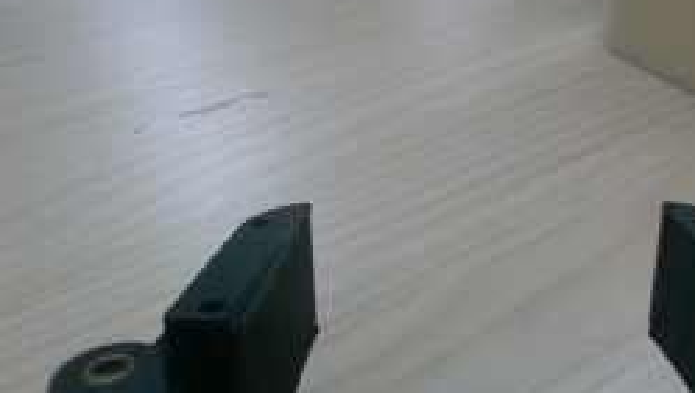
distance from camera to the spot at pixel (434, 15)? (in metres)
roughly 0.281 m
How far away from the viewer does the spot at pixel (87, 307) sit? (in metres)
roughly 0.168 m
which one closer to camera, the spot at pixel (177, 137) or the spot at pixel (495, 160)?
the spot at pixel (495, 160)
Checking: how far is the spot at pixel (115, 190) from my camera right now? (in metres)
roughly 0.207 m
Camera-to-spot at pixel (249, 121) range? (in metres)
roughly 0.228 m
Estimate the camera's range to the spot at pixel (634, 232). (in metres)
roughly 0.161 m
If you measured straight from the spot at pixel (249, 121) to the spot at pixel (87, 307) with a ruler, what would you get? (in metres)
roughly 0.089 m
